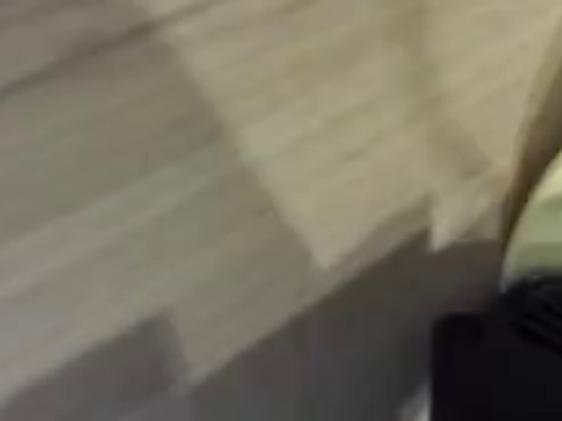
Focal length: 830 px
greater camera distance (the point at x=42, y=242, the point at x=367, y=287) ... point at x=367, y=287
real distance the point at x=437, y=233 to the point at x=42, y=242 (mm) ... 87
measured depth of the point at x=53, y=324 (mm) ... 98
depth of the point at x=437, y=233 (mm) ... 160
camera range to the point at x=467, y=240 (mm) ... 170
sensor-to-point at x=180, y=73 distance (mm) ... 100
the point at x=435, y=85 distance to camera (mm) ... 142
